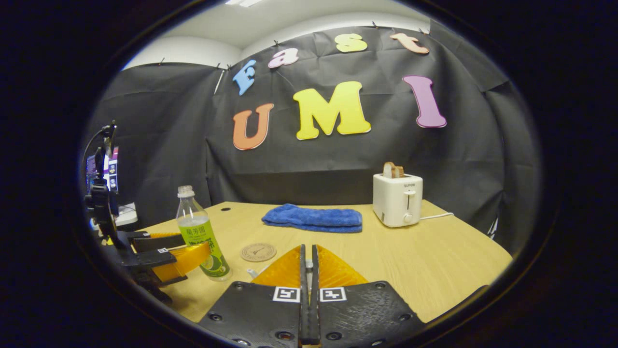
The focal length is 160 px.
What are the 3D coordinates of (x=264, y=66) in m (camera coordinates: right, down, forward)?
(-0.350, -0.964, 0.849)

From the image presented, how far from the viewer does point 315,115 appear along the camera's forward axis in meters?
0.722

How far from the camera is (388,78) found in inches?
21.34

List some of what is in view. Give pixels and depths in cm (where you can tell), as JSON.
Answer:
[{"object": "round coaster", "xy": [258, 252], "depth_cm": 33.2}, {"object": "white toaster", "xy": [397, 199], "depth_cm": 39.1}, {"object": "table", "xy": [434, 261]}, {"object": "folded blue towel", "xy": [314, 217], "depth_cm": 48.7}, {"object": "bottle", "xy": [198, 232], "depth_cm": 18.2}]

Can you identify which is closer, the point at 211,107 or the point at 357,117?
the point at 357,117

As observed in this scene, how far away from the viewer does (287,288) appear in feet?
0.217

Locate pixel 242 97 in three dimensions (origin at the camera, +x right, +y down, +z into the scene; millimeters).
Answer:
(-509, -680, 929)

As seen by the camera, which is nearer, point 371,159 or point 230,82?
point 371,159

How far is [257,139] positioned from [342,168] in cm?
53.9

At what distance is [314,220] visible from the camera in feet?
1.576

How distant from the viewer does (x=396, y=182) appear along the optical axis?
15.38 inches

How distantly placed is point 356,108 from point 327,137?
0.725ft

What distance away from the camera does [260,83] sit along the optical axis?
34.00 inches

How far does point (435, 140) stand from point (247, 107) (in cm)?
112.5

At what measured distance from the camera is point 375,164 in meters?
0.626

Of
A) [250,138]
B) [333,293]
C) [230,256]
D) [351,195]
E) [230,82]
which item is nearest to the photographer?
[333,293]

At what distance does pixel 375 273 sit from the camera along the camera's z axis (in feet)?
0.724

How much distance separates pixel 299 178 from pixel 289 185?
7.0cm
